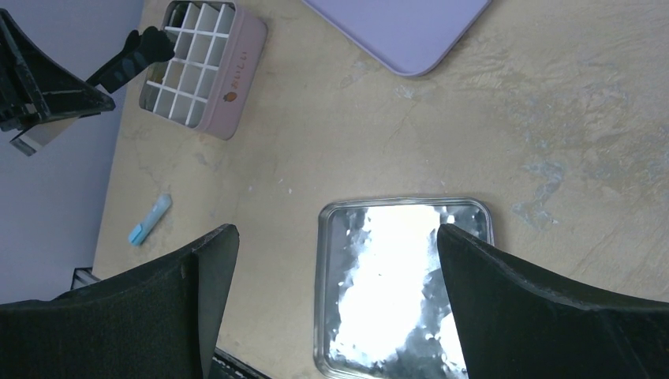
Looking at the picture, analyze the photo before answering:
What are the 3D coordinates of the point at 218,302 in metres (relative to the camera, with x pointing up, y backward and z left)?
(-0.039, -0.125, 0.045)

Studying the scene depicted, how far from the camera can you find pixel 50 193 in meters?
0.65

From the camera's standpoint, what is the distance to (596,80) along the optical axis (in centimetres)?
27.8

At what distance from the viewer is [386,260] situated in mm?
351

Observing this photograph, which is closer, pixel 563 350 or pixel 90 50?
pixel 563 350

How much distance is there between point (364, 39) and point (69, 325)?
0.41 meters

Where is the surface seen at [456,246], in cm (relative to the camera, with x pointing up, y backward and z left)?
(-1.9, -12.6, -4.2)

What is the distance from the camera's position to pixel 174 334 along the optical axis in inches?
3.62

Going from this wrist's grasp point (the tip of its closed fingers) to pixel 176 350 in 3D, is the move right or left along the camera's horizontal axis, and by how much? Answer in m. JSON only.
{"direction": "left", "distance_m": 0.043}

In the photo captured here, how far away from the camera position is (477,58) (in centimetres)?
33.1

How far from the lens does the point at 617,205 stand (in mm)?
262

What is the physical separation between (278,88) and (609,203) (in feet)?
1.28

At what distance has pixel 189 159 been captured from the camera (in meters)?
0.56

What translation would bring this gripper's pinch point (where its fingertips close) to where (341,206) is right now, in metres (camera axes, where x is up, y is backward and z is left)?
(0.003, -0.238, -0.003)

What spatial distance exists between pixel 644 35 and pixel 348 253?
0.32m

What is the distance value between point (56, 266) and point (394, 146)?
0.73 meters

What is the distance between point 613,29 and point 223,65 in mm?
420

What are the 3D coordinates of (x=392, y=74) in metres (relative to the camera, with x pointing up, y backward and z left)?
(0.134, -0.379, -0.057)

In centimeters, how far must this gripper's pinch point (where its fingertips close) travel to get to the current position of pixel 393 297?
21.8

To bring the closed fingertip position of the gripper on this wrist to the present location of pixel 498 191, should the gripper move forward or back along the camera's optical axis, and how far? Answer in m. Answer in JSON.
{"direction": "forward", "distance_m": 0.158}

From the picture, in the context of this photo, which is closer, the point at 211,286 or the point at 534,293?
the point at 534,293

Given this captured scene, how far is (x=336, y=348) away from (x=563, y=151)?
291mm

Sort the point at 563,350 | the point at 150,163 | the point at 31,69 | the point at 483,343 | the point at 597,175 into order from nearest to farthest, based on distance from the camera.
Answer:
the point at 563,350
the point at 483,343
the point at 597,175
the point at 31,69
the point at 150,163

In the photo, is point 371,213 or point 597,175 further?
point 371,213

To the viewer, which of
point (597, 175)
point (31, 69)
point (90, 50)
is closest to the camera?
point (597, 175)

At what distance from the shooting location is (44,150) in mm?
631

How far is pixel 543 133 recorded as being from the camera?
0.29m
